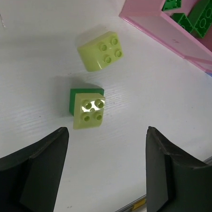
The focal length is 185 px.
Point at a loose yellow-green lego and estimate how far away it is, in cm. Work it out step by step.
Location: (99, 50)
Edge pixels: (83, 61), (119, 42)
Span in pixels = √((119 - 83)² + (61 - 42)²) = 41 px
Real span ≈ 4.9 cm
Depth = focal length · real span / span in pixels = 185 · 4.9 / 41 = 22.1 cm
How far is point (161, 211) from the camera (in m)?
0.087
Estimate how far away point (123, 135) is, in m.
0.318
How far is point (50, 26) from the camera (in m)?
0.197
